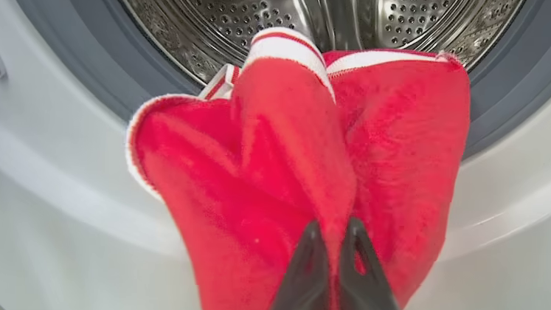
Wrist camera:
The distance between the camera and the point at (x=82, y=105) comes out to 222 millimetres.
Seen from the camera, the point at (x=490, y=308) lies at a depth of 314 millimetres.
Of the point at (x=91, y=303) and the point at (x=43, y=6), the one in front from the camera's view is the point at (x=43, y=6).
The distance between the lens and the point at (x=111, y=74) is 210 millimetres.
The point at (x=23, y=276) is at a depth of 295 millimetres.
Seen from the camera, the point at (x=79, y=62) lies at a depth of 205 millimetres.
